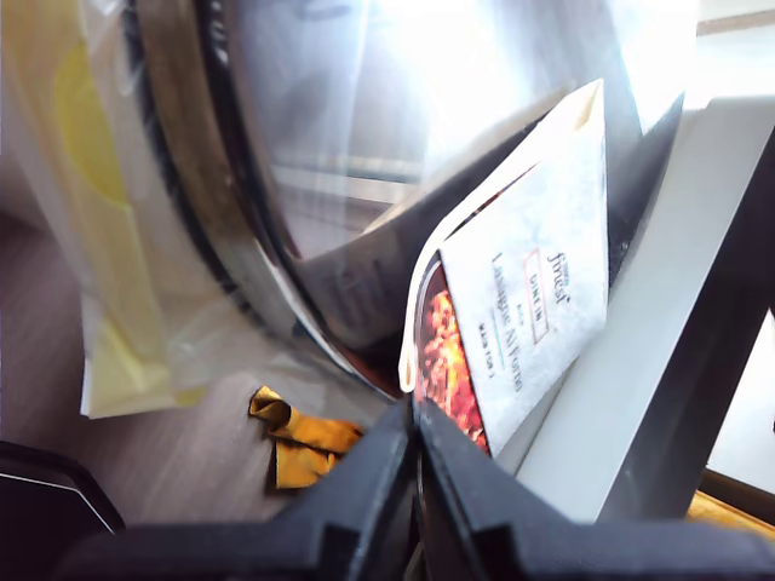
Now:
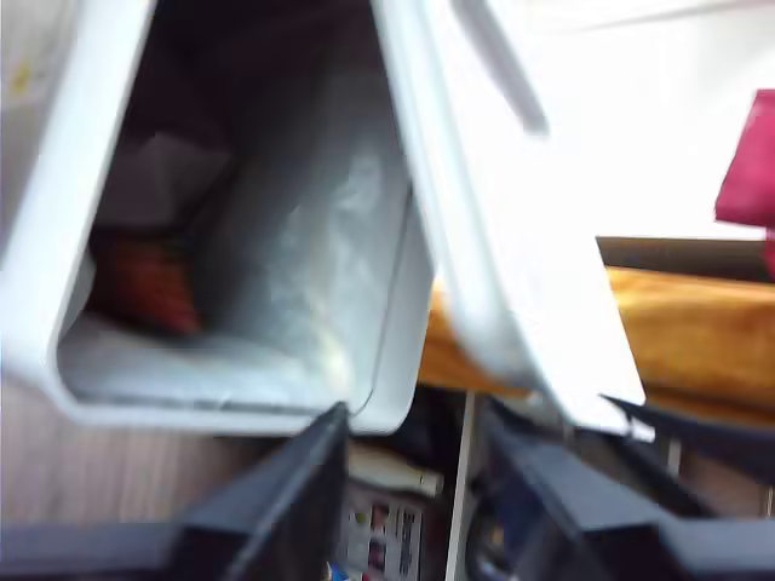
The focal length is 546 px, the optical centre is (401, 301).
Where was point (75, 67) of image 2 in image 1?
[613, 351]
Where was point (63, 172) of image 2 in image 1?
[608, 419]
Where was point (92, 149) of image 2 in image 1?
[635, 415]
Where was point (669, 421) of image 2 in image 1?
moved
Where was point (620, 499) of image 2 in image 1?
on the gripper
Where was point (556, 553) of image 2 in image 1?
on the gripper
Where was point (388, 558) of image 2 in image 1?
out of view
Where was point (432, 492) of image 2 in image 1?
out of view
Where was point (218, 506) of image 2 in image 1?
on the gripper
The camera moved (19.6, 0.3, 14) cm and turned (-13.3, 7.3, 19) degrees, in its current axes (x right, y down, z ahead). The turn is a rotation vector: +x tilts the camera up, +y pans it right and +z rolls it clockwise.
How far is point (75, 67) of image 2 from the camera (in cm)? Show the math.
Match in image 1: (613, 351)
Lens distortion: small
With the camera's turn undone = (613, 351) rotated by (13.3, -7.3, -19) degrees = (524, 167)
Shift in x = 524 - 75 = 449 px
Pixels from centre = 524 - 401 = 123 px
Depth = (focal length * move right - pixels from centre * move ahead) / shift = (546 * 19.6 - 123 * 14) / 449 = (10701.6 - 1722) / 449 = 8979.6 / 449 = 20.0 cm
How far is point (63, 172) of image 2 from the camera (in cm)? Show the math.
Match in image 1: (608, 419)
Lens distortion: small
With the camera's turn undone = (608, 419) rotated by (13.3, -7.3, -19) degrees = (536, 232)
Shift in x = 536 - 63 = 473 px
Pixels from centre = 536 - 401 = 135 px
Depth = (focal length * move right - pixels from centre * move ahead) / shift = (546 * 19.6 - 135 * 14) / 473 = (10701.6 - 1890) / 473 = 8811.6 / 473 = 18.6 cm
